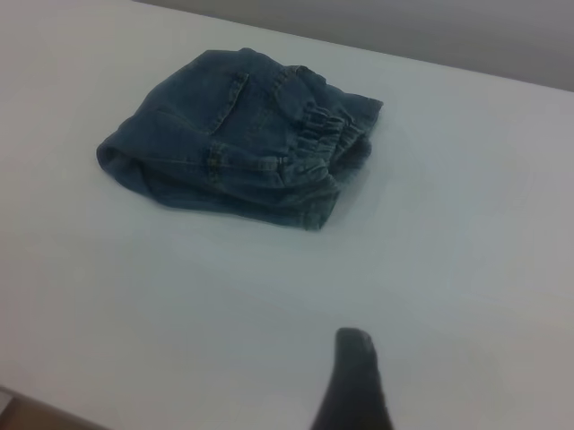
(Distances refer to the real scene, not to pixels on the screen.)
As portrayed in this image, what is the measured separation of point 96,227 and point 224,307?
6.66 inches

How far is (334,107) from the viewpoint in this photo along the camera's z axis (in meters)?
0.596

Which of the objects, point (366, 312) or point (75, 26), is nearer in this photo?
point (366, 312)

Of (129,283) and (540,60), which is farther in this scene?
(540,60)

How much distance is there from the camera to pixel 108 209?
58.5 cm

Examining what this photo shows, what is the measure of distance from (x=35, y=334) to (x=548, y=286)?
1.556 feet

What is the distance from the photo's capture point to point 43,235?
563 mm

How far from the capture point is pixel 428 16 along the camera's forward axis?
0.761 meters

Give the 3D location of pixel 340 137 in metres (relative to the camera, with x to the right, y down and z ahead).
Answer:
(0.061, -0.087, 0.573)

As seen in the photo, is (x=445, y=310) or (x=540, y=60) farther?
(x=540, y=60)

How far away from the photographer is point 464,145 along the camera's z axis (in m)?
0.645

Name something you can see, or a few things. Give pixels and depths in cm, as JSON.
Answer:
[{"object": "pants", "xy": [223, 143], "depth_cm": 56.1}, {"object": "table", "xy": [179, 313], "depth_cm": 50.3}]

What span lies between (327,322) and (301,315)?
0.025m

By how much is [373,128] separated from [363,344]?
0.292m

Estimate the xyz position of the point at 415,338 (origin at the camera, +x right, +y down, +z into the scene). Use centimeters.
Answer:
(11.8, 10.5, 48.7)

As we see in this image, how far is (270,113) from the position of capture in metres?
0.594

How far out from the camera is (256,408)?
447 mm

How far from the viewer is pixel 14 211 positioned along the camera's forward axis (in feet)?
1.915
